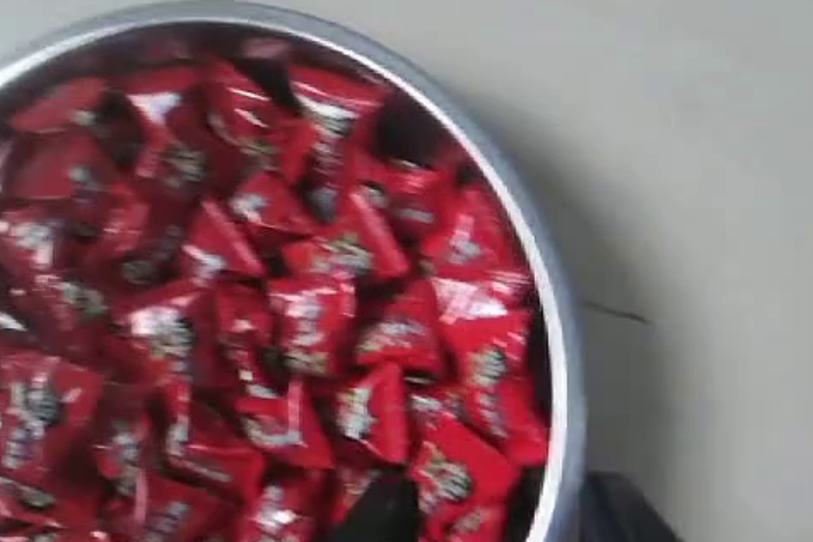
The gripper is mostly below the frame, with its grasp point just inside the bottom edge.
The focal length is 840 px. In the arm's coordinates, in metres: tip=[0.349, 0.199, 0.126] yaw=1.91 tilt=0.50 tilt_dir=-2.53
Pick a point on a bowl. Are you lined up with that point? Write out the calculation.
Bowl: at (224, 28)
Going straight down, the gripper lands at: (552, 477)
Error right in the picture: about -0.103 m
Error up in the picture: about 0.134 m
Picture right, in the arm's axes = (cos(yaw), sin(yaw)) = (cos(1.91), sin(1.91)) = (-0.333, 0.943)
Picture up, in the arm's axes = (-sin(yaw), cos(yaw)) = (-0.943, -0.333)
Move = error right * picture right + error up * picture up = -0.103 * (-0.333, 0.943) + 0.134 * (-0.943, -0.333) = (-0.092, -0.142) m
New position = tip + move = (0.349, 0.199) + (-0.092, -0.142) = (0.257, 0.057) m
Length of the move = sqrt((-0.092)^2 + (-0.142)^2) = 0.169 m
Lined up (within 0.02 m)? 0.169 >= 0.02, so no
